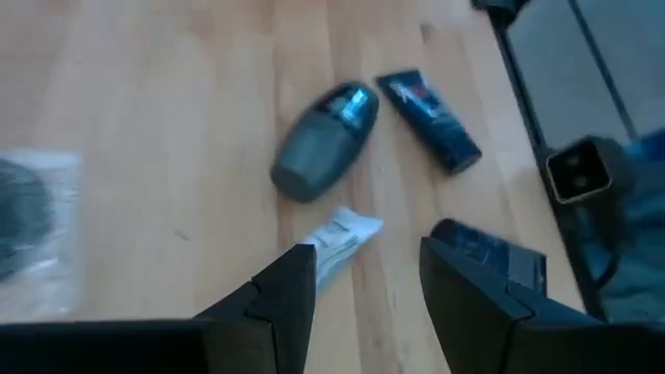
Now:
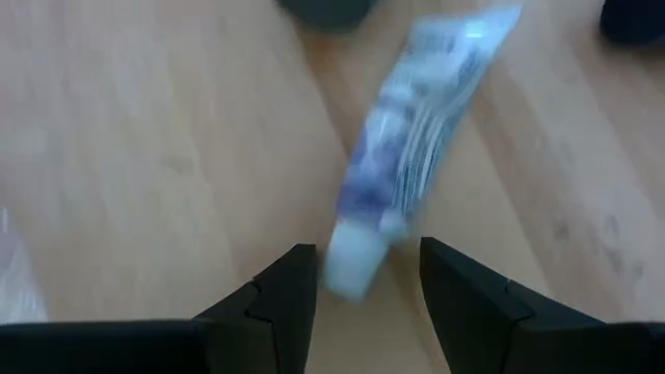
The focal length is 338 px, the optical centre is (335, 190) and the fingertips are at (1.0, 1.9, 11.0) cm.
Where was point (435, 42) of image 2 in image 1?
[339, 225]
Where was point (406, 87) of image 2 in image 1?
[317, 241]
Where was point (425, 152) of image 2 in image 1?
[318, 275]
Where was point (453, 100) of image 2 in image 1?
[341, 254]
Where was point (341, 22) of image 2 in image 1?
[298, 201]
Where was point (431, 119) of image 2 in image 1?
[328, 259]
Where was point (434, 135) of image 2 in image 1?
[326, 268]
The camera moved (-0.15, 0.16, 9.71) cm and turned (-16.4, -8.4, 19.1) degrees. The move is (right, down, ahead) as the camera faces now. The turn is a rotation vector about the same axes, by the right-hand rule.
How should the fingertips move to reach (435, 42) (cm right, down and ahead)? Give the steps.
Match in image 1: (339, 225)
Lens distortion: small
Without the rotation = (339, 225) rotated by (16.4, 8.4, -19.1) degrees = (384, 117)
Disparity in y = 117 − 42 = 75 px
Pixels from centre = 117 − 190 = -73 px
Depth = (focal length × move down − pixels from centre × move ahead) / disparity = (338 × 0.16 − (-73) × 9.71) / 75 = (54.08 − (-708.83)) / 75 = 762.91 / 75 = 10.2 cm
Right of the camera = (x − centre x) × depth / focal length = (435 − 335) × 10.2 / 338 = 3.0 cm
Down from the camera = (y − centre y) × depth / focal length = (42 − 190) × 10.2 / 338 = -4.5 cm
Offset = (right, down, depth) − fingertips = (3.0, -4.5, 10.2) − (1.0, 1.9, 11.0) = (2.0, -6.4, -0.8) cm
Would closing now pinch that exact spot? no
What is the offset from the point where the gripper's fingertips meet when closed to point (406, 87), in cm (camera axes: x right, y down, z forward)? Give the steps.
Match in image 1: (317, 241)
Lens distortion: small
Without the rotation = (317, 241) rotated by (16.4, 8.4, -19.1) degrees = (368, 140)
Disparity in y = 140 − 87 = 53 px
Pixels from centre = 140 − 190 = -50 px
Depth = (focal length × move down − pixels from centre × move ahead) / disparity = (338 × 0.16 − (-50) × 9.71) / 53 = (54.08 − (-485.5)) / 53 = 539.58 / 53 = 10.2 cm
Right of the camera = (x − centre x) × depth / focal length = (406 − 335) × 10.2 / 338 = 2.1 cm
Down from the camera = (y − centre y) × depth / focal length = (87 − 190) × 10.2 / 338 = -3.1 cm
Offset = (right, down, depth) − fingertips = (2.1, -3.1, 10.2) − (1.0, 1.9, 11.0) = (1.1, -5.0, -0.8) cm
Would closing now pinch that exact spot? no
